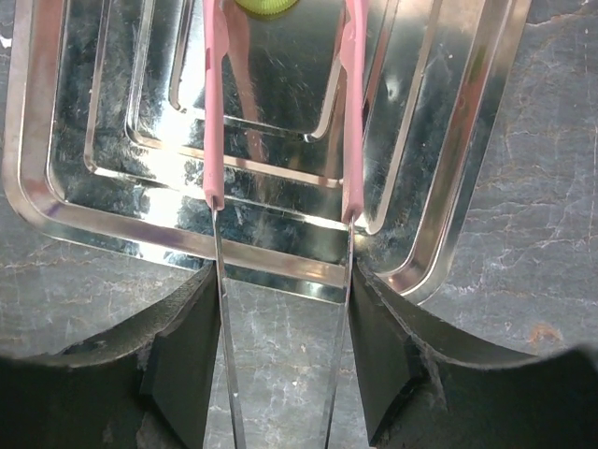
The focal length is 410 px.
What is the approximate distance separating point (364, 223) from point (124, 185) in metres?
0.141

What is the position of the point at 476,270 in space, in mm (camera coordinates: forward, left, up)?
(238, -104, -27)

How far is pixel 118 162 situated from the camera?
0.230 meters

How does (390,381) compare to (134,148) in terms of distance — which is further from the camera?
(134,148)

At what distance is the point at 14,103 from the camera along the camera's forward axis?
0.216 metres

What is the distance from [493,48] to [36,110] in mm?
249

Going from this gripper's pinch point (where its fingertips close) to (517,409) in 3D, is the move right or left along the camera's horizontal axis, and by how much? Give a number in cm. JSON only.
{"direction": "right", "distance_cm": 3.0}

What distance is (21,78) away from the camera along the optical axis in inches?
8.48

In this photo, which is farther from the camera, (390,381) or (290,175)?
(290,175)

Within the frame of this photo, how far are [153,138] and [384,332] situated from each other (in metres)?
0.185

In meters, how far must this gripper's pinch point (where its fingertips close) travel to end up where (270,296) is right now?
0.099

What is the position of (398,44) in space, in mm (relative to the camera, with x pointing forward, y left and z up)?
(216, -53, 96)

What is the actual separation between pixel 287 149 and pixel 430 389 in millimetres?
180

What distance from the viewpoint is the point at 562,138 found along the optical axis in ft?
0.735

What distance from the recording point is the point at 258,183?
23.0cm

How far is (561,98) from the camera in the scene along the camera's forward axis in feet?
0.723

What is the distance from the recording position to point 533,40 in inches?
8.48

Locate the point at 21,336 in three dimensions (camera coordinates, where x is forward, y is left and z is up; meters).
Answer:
(0.252, 0.178, -0.072)

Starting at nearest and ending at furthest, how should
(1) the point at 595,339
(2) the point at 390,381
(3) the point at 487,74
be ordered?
1. (2) the point at 390,381
2. (3) the point at 487,74
3. (1) the point at 595,339

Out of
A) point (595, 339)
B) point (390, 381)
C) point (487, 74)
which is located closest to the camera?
point (390, 381)

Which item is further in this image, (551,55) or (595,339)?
(595,339)

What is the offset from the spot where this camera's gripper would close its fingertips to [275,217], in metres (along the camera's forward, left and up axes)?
(0.085, 0.009, 0.021)

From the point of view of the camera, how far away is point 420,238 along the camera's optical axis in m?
0.233

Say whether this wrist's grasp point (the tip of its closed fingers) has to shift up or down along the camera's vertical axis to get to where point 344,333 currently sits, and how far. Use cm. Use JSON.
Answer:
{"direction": "down", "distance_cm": 4.9}

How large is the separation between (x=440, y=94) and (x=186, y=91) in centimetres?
13.9

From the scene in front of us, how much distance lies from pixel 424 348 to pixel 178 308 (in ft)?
0.189

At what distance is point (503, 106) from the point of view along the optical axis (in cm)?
22.3
